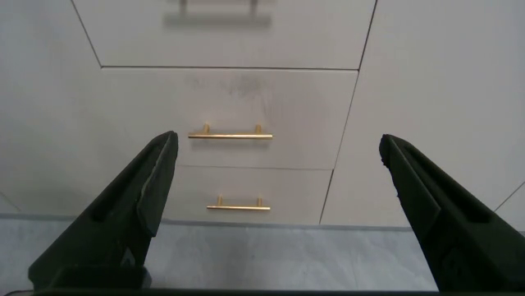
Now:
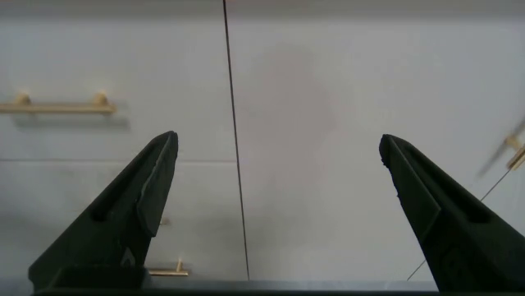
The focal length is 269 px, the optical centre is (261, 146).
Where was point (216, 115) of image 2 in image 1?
[358, 13]
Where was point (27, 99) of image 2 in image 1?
out of view
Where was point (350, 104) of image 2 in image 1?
[487, 0]
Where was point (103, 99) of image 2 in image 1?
out of view
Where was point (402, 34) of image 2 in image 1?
out of view
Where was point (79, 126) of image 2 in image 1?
[225, 24]
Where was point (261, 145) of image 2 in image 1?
[386, 50]
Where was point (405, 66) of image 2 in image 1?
out of view
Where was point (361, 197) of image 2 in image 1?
[458, 119]
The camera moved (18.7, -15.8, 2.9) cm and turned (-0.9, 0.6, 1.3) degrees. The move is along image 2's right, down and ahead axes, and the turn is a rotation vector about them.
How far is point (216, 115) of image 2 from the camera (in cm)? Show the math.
In image 1: (358, 13)
Lens distortion: small
With the camera's turn undone = (358, 13) rotated by (0.9, -0.6, -1.3) degrees = (352, 6)
Parallax in x = 352 - 216 = 136 px
Pixels from centre = 352 - 261 = 91 px
Depth = (focal length * move right - pixels from centre * move ahead) / parallax = (269 * 18.7 - 91 * 2.9) / 136 = (5030.3 - 263.9) / 136 = 4766.4 / 136 = 35.0 cm
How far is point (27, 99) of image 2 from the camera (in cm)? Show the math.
In image 1: out of view, so can't triangulate
Depth by eye: about 32.8 cm
